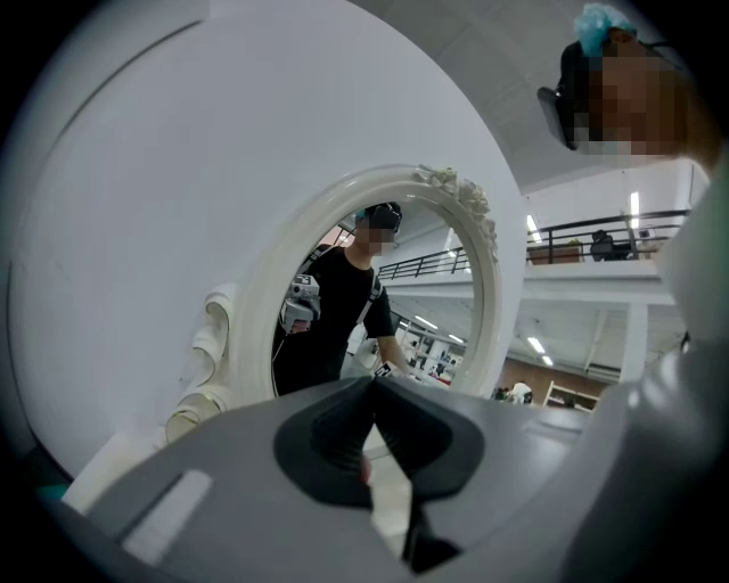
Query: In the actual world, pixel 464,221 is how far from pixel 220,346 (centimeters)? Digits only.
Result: 50.0
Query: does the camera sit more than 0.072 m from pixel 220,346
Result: yes
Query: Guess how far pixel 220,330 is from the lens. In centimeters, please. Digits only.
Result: 17.0
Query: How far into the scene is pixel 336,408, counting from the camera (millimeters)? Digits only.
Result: 70
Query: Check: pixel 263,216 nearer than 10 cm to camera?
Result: no
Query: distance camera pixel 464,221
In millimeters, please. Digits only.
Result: 355
